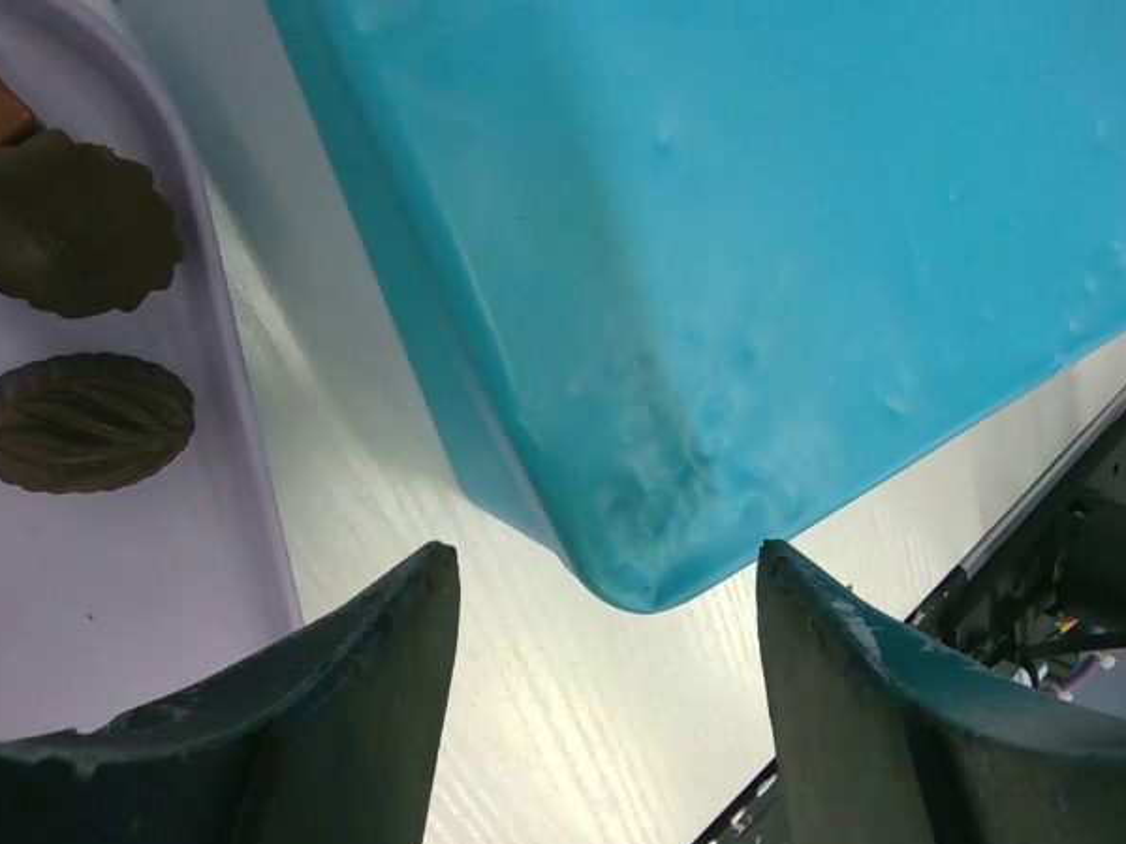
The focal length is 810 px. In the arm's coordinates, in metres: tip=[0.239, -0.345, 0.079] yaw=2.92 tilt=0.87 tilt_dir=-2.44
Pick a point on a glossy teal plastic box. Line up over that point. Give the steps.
Glossy teal plastic box: pixel (760, 226)
Spot straight below the gripper: (576, 541)
Error right in the picture ~ 0.039 m
Error up in the picture ~ 0.059 m
Picture right, in the arm's axes = (cos(yaw), sin(yaw)) = (cos(2.92), sin(2.92)) = (-0.976, 0.220)
Picture up, in the arm's axes = (-sin(yaw), cos(yaw)) = (-0.220, -0.976)
Move = error right * picture right + error up * picture up = 0.039 * (-0.976, 0.220) + 0.059 * (-0.220, -0.976) = (-0.051, -0.049) m
New position = tip + move = (0.239, -0.345) + (-0.051, -0.049) = (0.188, -0.394) m
Distance to move = sqrt((-0.051)**2 + (-0.049)**2) = 0.071 m
Lined up already (within 0.02 m)? 0.071 >= 0.02, so no
